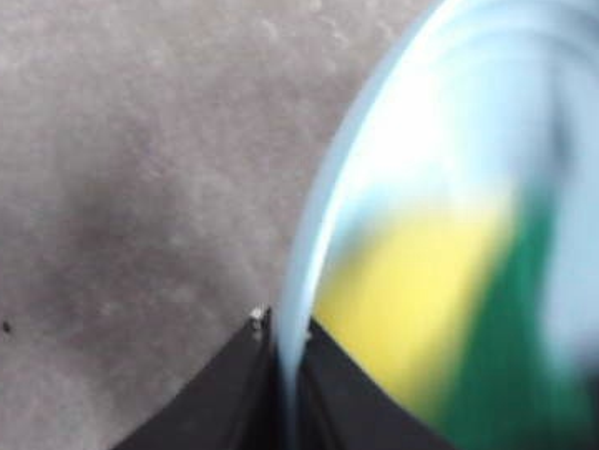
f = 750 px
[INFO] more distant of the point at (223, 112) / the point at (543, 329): The point at (223, 112).
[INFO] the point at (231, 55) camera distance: 35 centimetres.
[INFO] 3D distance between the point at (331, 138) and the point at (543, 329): 18 centimetres.
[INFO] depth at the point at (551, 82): 19 centimetres.
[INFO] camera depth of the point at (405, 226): 17 centimetres.
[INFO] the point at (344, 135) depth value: 14 centimetres.
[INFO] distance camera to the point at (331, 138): 36 centimetres.
